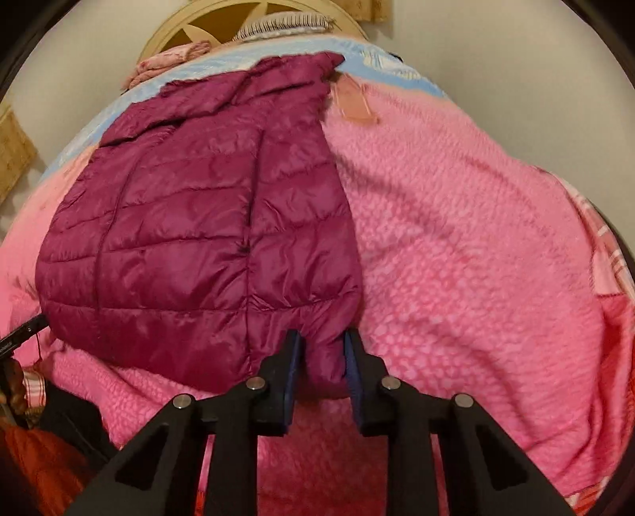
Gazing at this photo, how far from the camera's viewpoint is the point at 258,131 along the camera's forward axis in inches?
8.06

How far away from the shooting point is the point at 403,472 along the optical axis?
0.143 feet

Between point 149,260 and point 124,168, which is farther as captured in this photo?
point 124,168

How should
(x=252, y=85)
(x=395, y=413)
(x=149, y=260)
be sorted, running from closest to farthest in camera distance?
(x=395, y=413) < (x=149, y=260) < (x=252, y=85)

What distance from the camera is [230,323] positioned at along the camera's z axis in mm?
125

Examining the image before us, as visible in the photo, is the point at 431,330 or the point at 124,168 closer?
the point at 431,330

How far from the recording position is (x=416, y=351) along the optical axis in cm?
11.1

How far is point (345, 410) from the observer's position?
0.10 metres

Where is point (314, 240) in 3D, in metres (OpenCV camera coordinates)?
(-0.003, -0.020, 0.144)

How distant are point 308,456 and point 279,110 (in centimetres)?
29.3

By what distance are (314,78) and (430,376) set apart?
349mm

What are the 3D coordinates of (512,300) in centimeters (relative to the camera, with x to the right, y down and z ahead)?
(11.4, 1.5, 11.3)

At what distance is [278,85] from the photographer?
251 millimetres

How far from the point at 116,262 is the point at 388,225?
0.21m

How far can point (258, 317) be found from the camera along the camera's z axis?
0.13 metres

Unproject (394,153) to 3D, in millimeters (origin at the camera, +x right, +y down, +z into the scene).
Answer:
(64, -104, 186)

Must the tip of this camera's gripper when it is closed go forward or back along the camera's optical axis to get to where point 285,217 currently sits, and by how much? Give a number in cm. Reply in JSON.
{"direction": "forward", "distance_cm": 2.7}

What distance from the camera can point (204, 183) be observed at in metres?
0.17

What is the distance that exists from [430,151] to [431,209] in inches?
3.36

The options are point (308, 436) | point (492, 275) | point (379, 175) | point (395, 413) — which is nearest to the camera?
point (395, 413)

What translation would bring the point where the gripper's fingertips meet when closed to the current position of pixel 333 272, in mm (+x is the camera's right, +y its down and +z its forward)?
(6, -37, 3)

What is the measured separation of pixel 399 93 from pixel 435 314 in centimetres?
33.4

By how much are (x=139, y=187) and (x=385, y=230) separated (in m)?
0.23

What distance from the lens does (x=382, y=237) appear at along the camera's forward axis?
5.97 inches

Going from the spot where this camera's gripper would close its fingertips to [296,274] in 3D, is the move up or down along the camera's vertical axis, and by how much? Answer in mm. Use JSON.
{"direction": "up", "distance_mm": 37}

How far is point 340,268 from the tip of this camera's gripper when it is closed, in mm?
41

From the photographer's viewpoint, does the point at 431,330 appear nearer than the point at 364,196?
Yes
